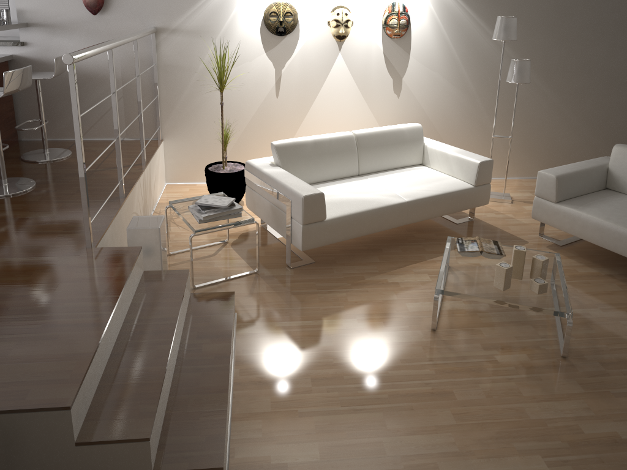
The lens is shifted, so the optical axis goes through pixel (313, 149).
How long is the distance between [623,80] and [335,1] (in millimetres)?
3063

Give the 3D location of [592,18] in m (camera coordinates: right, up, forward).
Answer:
(2.72, 1.28, 5.24)

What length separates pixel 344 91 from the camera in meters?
5.18

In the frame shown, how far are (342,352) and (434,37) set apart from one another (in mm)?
3299

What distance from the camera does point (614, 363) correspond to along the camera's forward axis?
2775 millimetres

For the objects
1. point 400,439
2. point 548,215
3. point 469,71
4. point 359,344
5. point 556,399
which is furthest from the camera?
point 469,71

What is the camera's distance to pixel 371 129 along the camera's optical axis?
14.7ft

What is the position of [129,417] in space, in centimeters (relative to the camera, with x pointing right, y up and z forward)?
(-67, -98, 196)

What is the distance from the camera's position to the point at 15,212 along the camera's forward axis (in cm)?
337

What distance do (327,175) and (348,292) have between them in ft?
3.57

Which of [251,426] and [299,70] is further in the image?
[299,70]

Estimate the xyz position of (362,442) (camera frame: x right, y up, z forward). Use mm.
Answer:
(204, -1229, 2243)

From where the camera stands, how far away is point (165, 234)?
3297 mm

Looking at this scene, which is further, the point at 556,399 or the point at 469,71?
the point at 469,71

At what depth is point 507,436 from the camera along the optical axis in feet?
7.52

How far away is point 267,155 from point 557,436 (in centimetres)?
353

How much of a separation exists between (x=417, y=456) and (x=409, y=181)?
231cm

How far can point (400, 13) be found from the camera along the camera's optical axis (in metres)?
4.97

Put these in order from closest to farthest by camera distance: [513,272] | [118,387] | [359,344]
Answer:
[118,387] → [359,344] → [513,272]

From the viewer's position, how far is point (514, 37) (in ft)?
15.0

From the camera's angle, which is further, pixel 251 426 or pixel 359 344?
pixel 359 344

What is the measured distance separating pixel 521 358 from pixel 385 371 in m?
0.73

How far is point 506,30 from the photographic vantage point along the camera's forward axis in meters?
4.56
